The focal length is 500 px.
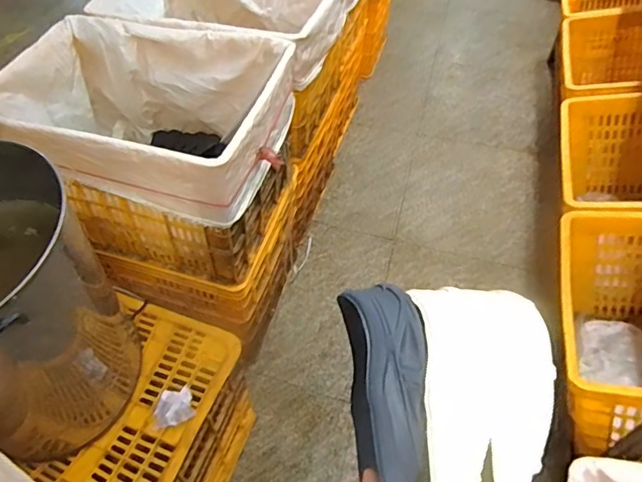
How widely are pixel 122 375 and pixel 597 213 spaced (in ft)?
3.792

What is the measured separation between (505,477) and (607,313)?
146.2 centimetres

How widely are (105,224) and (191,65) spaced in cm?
47.8

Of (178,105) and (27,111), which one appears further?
(178,105)

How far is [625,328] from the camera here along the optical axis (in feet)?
4.948

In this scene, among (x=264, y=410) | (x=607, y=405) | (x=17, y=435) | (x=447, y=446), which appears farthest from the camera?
(x=264, y=410)

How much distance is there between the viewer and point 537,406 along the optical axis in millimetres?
289

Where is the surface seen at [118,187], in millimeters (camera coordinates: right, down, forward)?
(-443, -117, 1038)

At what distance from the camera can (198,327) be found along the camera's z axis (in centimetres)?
116.2

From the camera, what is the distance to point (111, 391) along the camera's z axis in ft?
3.487

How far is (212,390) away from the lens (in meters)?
1.061

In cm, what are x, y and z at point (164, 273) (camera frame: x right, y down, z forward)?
(-41.5, 8.4, 128.4)

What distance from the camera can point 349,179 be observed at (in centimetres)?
208.2

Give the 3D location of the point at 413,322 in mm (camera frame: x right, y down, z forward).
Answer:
(51, 45, 306)

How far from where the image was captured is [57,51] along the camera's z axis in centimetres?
122.7

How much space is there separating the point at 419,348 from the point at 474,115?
2.255 meters

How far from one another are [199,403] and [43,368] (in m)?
0.348

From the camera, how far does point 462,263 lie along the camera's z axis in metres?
1.803

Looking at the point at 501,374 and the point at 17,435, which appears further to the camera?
the point at 17,435

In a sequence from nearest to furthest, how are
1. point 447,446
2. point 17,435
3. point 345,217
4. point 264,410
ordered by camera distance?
point 447,446 → point 17,435 → point 264,410 → point 345,217

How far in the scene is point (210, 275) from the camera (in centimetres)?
121.8

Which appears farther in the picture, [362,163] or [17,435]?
[362,163]

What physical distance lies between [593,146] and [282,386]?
4.081 feet
